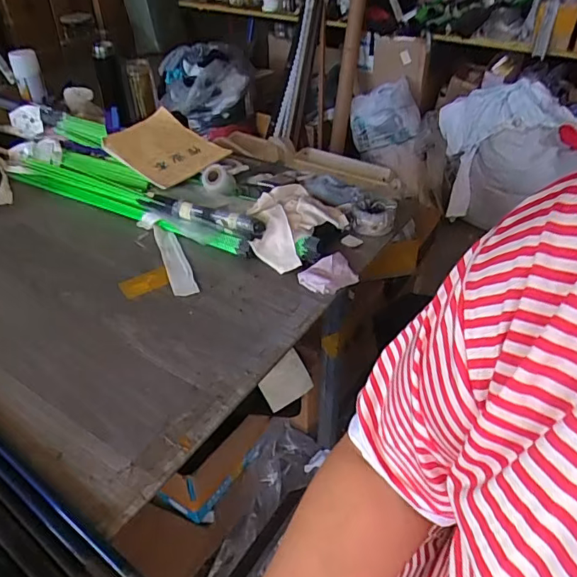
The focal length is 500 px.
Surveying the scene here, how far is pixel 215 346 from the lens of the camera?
704mm

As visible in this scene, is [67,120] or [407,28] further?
[407,28]

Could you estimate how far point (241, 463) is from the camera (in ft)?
3.904

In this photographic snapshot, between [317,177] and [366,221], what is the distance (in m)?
0.191

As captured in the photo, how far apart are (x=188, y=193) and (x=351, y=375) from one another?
71.4cm

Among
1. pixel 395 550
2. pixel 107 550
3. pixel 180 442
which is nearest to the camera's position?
pixel 395 550

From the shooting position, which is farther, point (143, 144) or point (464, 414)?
point (143, 144)

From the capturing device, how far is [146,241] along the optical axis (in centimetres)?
92.5

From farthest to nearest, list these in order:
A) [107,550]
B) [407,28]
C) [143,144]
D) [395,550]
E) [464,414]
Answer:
[407,28]
[143,144]
[107,550]
[395,550]
[464,414]

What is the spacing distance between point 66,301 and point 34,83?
72.5cm

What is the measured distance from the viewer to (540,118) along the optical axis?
204.1 cm

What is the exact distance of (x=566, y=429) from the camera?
18.6 cm

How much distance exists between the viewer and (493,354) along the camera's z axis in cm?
23.5

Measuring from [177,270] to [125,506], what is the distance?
409 millimetres

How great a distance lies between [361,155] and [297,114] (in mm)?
423

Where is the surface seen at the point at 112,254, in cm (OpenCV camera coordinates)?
(-32.5, -6.2, 91.4)

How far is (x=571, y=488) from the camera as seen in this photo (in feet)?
0.593

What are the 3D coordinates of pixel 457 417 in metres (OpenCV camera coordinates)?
(0.087, 0.067, 0.256)

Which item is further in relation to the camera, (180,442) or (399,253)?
(399,253)

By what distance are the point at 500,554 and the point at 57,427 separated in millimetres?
545

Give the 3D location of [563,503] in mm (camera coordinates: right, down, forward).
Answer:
(101, 79, 182)

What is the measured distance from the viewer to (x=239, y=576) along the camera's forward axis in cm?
103.4

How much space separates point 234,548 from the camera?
114.4 cm
